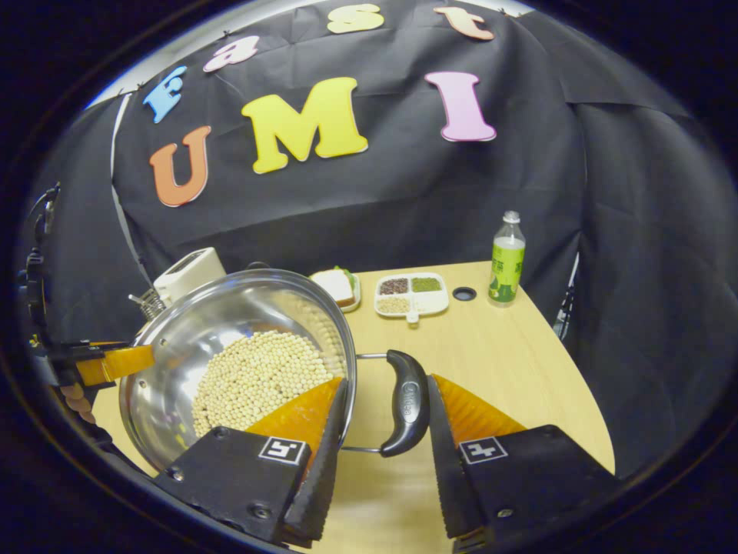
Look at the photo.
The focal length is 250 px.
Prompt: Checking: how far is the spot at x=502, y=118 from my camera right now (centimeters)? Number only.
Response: 53.8

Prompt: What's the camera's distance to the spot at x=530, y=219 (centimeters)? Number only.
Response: 71.5

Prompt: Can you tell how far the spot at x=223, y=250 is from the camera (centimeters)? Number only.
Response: 77.9

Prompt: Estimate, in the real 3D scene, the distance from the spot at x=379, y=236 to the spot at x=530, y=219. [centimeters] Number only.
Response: 54.2

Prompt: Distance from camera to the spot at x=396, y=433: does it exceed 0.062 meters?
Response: yep

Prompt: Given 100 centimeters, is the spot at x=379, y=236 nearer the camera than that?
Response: yep

